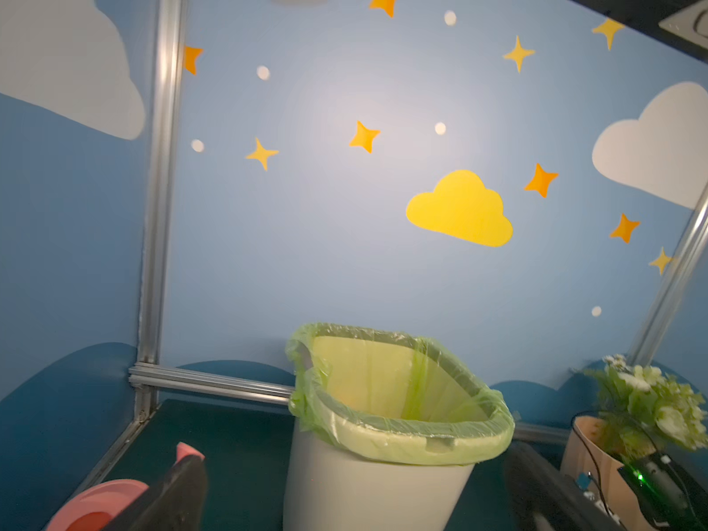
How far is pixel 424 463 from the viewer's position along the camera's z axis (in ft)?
0.912

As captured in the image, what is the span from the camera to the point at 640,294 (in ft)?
2.475

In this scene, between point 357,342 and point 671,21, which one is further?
point 671,21

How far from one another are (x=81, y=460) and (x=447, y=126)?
2.801 feet

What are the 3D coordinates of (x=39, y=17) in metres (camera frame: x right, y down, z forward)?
(-0.328, -0.240, 0.330)

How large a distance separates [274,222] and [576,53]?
66.0cm

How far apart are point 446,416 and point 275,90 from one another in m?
0.588

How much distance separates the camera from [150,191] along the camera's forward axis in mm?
555

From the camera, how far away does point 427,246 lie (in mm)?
657

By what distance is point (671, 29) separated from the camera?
613mm

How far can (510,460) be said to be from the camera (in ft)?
0.277

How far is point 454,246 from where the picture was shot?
0.665m

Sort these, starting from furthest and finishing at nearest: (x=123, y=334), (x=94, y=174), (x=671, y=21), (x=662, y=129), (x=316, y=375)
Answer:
(x=662, y=129) > (x=671, y=21) > (x=123, y=334) > (x=94, y=174) > (x=316, y=375)

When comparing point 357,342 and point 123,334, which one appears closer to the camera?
point 357,342

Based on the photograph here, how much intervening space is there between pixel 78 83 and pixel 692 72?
1.076 meters

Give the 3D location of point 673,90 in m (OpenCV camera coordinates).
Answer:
(0.655, -0.334, 0.659)

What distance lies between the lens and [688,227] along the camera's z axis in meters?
0.729
